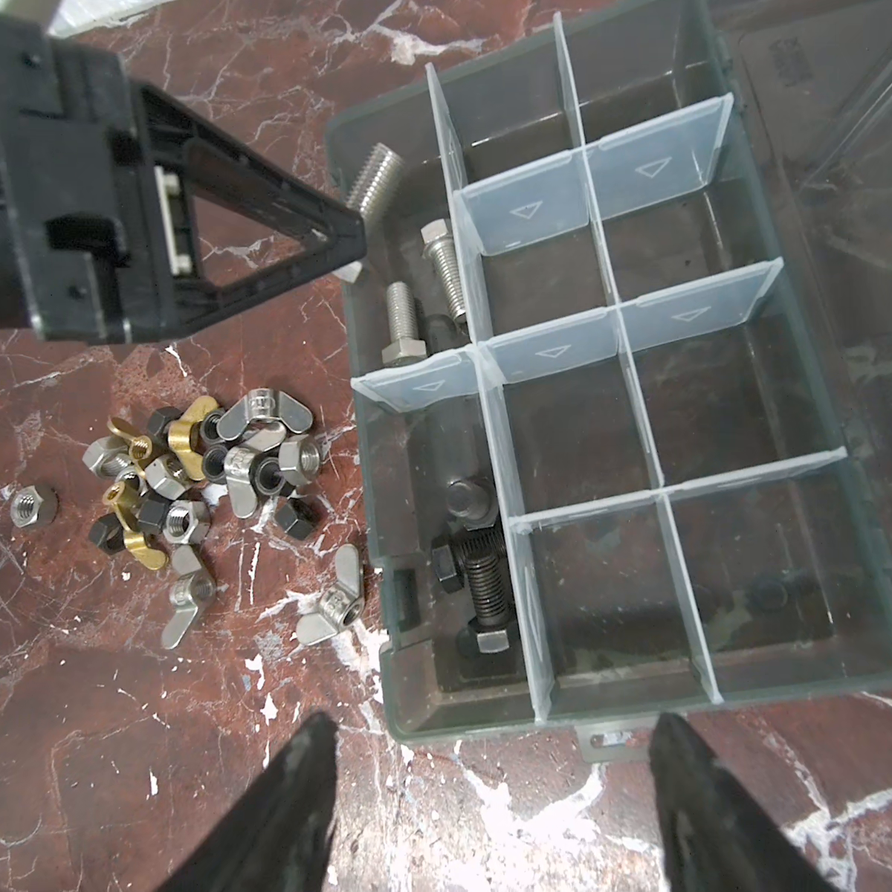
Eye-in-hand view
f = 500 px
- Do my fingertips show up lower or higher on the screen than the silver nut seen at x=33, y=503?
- lower
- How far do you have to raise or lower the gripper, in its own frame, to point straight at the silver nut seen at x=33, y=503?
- 9.2 centimetres down
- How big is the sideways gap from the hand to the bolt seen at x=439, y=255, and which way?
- 3.2 centimetres left
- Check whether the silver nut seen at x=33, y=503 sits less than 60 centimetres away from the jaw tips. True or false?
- true
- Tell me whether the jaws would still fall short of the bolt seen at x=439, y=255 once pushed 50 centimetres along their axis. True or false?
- false
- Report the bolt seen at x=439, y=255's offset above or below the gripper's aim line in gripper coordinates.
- 5.3 centimetres up
